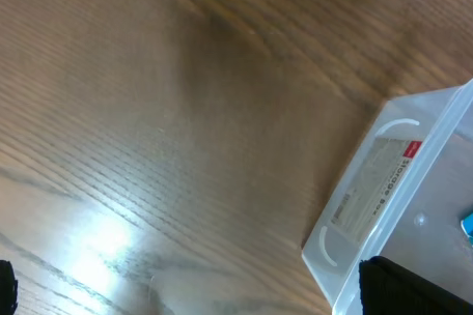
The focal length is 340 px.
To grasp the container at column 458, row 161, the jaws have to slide right.
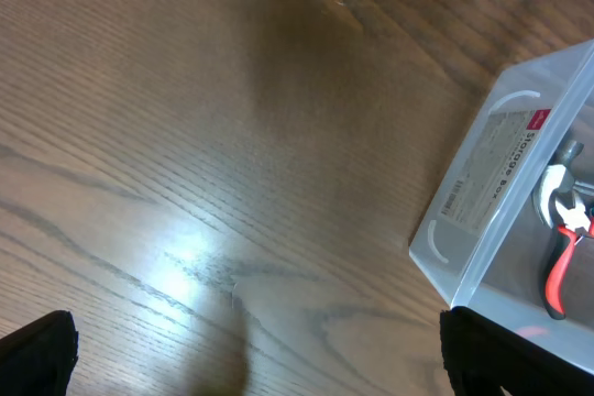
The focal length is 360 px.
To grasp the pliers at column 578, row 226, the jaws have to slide right.
